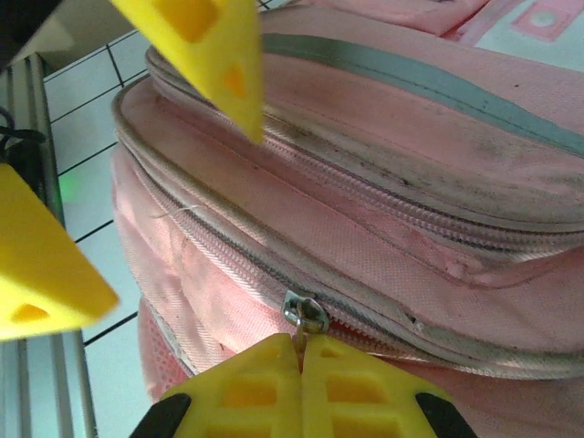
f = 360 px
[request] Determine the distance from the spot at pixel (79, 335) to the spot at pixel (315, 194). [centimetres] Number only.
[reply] 25.4
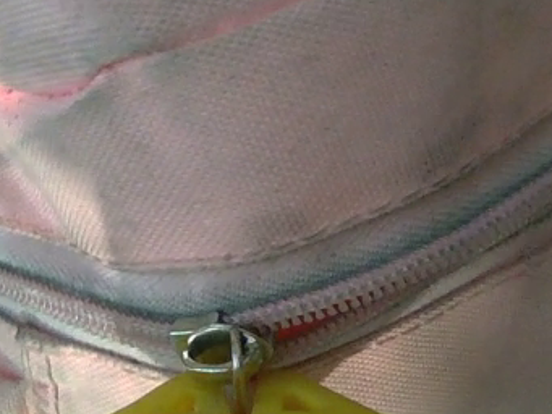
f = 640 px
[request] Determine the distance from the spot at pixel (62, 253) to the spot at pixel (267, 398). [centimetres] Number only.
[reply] 6.8
